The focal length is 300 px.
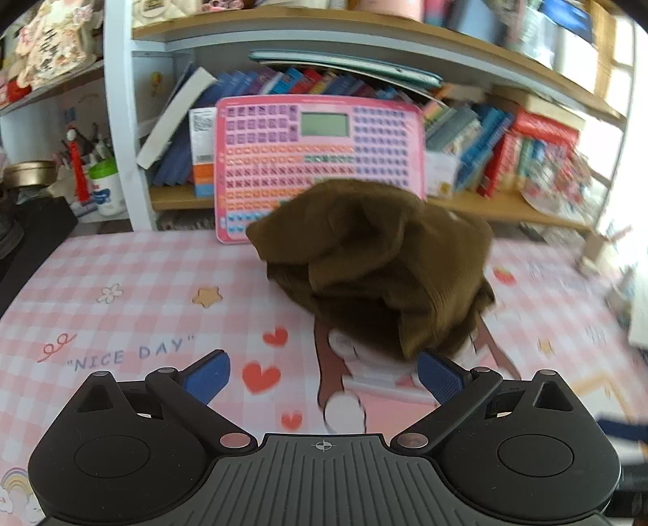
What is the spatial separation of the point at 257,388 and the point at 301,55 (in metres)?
0.422

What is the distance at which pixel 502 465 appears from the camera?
0.046 meters

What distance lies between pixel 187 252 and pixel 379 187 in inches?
11.87

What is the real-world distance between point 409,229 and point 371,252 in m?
0.051

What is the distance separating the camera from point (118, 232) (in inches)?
17.31

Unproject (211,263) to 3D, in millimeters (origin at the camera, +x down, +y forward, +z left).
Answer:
(-20, 374, 147)

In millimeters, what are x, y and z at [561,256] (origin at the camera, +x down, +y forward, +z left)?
(-44, 456, -463)

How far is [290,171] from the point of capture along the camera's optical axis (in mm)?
399

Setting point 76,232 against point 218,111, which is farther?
point 76,232

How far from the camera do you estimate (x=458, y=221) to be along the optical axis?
247 mm

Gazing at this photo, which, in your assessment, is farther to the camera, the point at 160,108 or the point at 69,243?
the point at 160,108

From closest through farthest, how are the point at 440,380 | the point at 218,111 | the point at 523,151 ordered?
the point at 440,380 < the point at 218,111 < the point at 523,151

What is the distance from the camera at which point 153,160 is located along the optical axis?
35.5 cm

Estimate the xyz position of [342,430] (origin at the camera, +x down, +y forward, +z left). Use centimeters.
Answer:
(11.8, 21.4, -1.4)

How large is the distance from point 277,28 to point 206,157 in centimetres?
24.0

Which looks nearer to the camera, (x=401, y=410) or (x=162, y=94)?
(x=401, y=410)

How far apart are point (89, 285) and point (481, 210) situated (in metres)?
0.635

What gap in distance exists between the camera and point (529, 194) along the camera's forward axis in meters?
0.524

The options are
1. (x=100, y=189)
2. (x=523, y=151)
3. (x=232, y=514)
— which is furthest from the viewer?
(x=523, y=151)

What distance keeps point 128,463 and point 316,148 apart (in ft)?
1.371

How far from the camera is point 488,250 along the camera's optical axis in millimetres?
254

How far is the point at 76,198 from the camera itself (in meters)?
0.449

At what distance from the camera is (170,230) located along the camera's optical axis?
449mm
